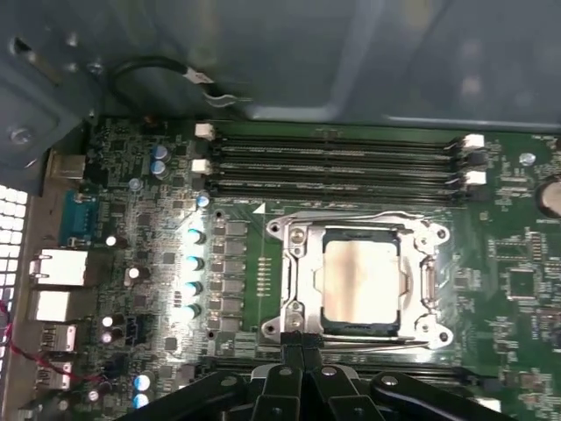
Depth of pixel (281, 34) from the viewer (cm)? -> roughly 14 centimeters
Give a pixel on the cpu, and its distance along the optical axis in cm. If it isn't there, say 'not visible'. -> (361, 277), 19 centimeters
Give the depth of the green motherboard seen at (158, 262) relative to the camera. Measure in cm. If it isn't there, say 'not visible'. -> roughly 20 centimeters
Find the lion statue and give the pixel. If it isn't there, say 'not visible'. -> not visible
